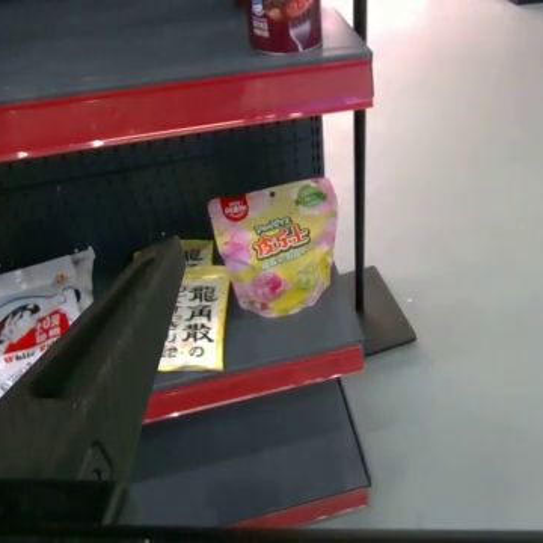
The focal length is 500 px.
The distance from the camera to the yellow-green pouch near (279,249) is 68.8 cm.
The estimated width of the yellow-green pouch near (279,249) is 16.1 cm.
